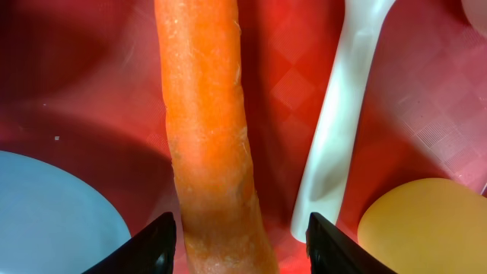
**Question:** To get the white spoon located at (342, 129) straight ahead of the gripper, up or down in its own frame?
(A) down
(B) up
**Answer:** (B) up

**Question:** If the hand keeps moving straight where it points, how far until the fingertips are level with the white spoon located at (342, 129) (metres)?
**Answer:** 0.011 metres.

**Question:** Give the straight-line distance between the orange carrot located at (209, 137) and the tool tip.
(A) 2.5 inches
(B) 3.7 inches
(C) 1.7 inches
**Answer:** (C) 1.7 inches

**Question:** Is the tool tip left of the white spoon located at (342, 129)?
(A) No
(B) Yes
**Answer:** (B) Yes

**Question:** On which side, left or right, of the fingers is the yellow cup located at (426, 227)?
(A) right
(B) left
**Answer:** (A) right

